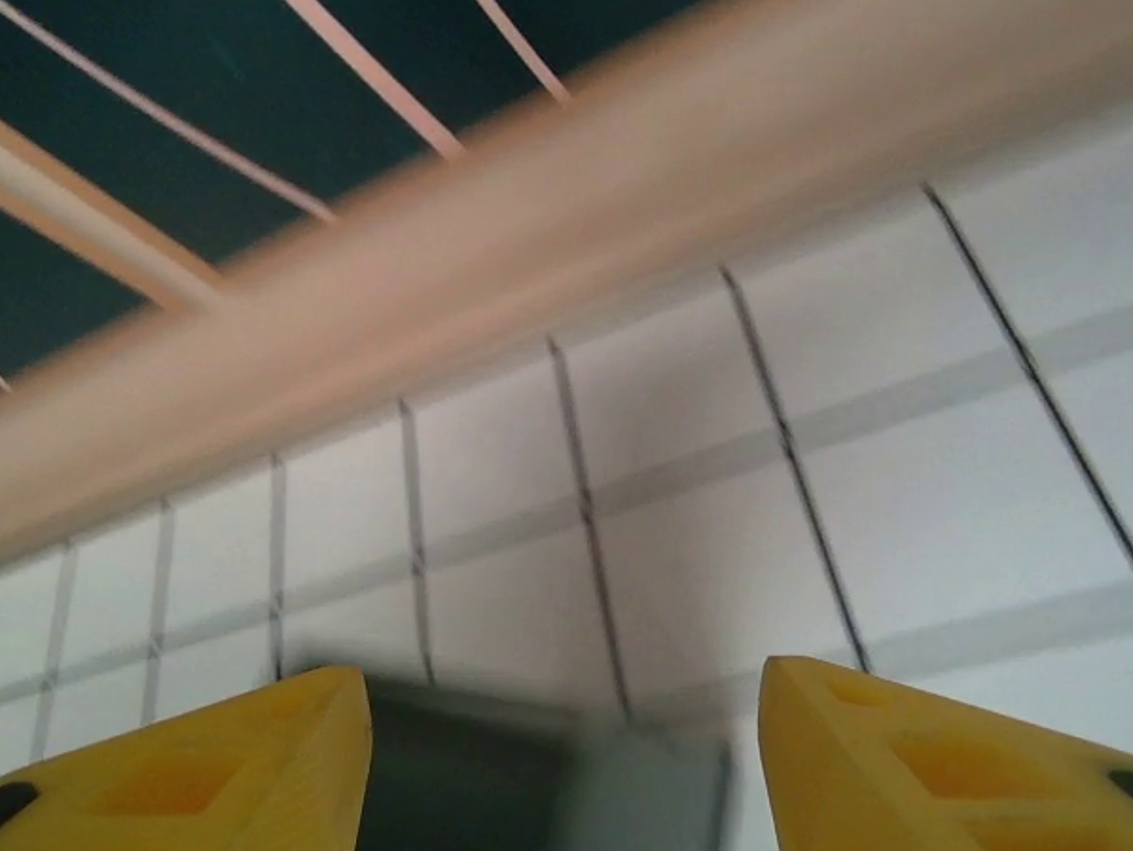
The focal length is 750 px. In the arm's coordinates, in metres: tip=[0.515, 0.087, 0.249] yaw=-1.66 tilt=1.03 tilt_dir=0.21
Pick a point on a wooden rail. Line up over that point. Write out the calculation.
Wooden rail: at (506, 247)
Spot straight below the gripper: (829, 782)
Gap right in the image ≈ -0.111 m
Gap up in the image ≈ 0.259 m
Image right, in the arm's axes = (cos(yaw), sin(yaw)) = (cos(-1.66), sin(-1.66)) = (-0.089, -0.996)
Image up, in the arm's axes = (-sin(yaw), cos(yaw)) = (0.996, -0.089)
Move = gap right * image right + gap up * image up = -0.111 * (-0.089, -0.996) + 0.259 * (0.996, -0.089) = (0.268, 0.088) m
New position = tip + move = (0.515, 0.087) + (0.268, 0.088) = (0.783, 0.175) m
Distance to move = sqrt(0.268^2 + 0.088^2) = 0.282 m
Lined up to begin with (within 0.02 m)? 0.282 >= 0.02, so no
